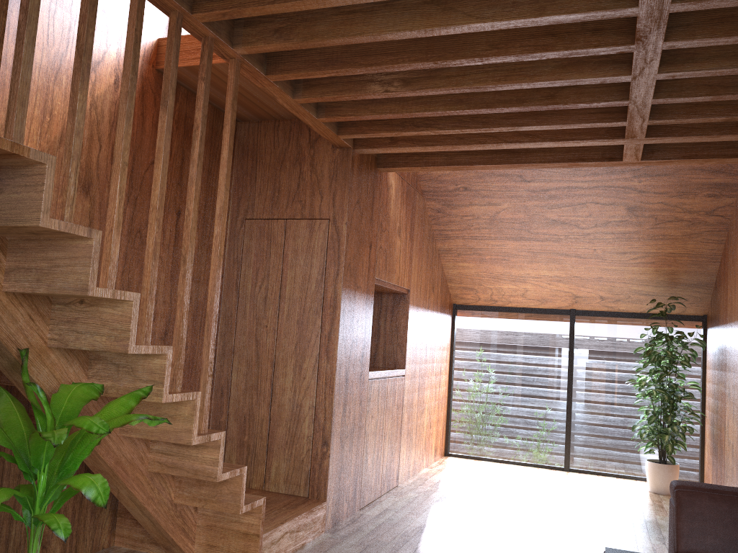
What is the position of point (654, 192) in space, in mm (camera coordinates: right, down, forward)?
(2090, -665, 4851)

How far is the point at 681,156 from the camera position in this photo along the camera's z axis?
3719 millimetres

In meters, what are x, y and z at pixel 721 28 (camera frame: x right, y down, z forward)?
(1.23, -0.91, 2.30)

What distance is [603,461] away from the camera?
6.05 metres

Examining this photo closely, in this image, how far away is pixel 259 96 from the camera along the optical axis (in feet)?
12.3

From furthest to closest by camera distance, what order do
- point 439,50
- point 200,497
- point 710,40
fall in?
point 200,497 → point 439,50 → point 710,40

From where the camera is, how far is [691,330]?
593 centimetres

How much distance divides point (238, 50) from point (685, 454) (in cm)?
529

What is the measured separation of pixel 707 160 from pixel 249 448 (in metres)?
3.21

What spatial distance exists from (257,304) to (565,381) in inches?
138

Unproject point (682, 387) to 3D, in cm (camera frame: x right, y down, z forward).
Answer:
(280, 99, 590)

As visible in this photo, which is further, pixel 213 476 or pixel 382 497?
pixel 382 497

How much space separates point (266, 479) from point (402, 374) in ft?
5.07

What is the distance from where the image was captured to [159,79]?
11.4 feet

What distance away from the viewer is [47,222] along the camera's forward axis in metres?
1.80

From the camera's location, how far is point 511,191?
17.0 ft

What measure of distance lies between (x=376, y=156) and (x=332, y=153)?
0.46 m

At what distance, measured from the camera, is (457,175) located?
17.0 feet

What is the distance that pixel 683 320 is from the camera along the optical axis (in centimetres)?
594

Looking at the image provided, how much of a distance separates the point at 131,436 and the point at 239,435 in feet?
4.69

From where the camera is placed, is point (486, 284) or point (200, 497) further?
point (486, 284)

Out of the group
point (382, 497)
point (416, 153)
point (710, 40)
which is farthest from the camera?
point (382, 497)

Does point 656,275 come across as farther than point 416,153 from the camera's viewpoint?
Yes
